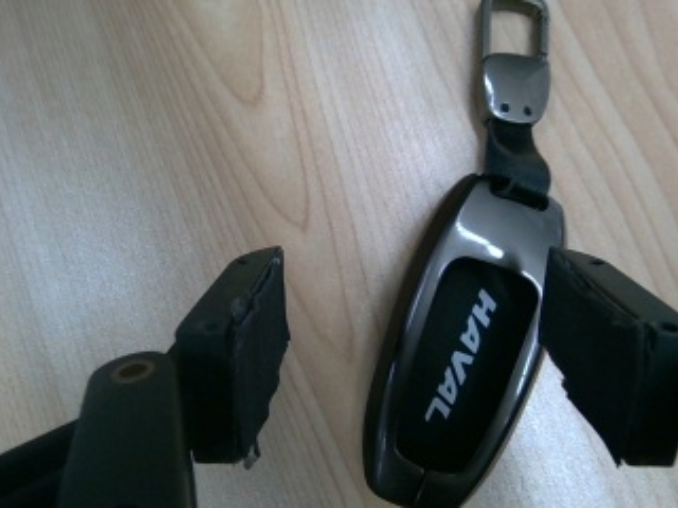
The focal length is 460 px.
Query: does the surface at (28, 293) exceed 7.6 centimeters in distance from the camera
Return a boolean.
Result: True
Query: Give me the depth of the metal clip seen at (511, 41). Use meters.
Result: Somewhere near 0.137 meters.
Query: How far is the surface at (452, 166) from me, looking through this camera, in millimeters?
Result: Maybe 135 millimeters.
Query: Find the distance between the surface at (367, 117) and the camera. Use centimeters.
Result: 13.7 centimeters or so.
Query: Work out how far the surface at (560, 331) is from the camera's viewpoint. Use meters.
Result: Looks like 0.086 meters.
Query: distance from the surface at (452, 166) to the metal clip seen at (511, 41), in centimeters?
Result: That's roughly 4.4 centimeters.
